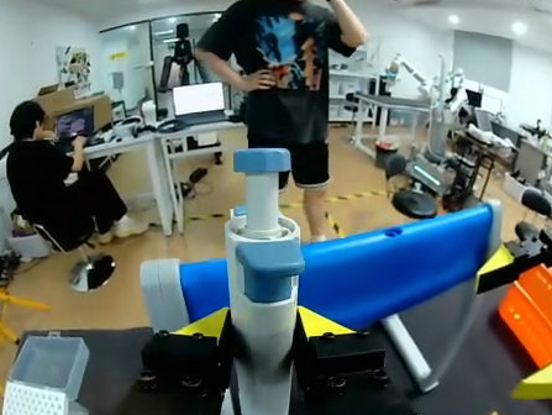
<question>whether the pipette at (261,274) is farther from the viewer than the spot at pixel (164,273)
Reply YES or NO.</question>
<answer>NO.</answer>
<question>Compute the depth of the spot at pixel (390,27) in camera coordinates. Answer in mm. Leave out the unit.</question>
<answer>3829</answer>
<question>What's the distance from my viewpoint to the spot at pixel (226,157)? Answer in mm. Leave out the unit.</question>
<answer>3081</answer>
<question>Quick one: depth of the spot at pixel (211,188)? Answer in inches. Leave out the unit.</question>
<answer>95.2</answer>
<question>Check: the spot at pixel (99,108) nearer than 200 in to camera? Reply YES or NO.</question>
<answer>YES.</answer>
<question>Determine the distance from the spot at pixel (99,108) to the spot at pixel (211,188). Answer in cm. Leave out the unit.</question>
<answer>183.2</answer>
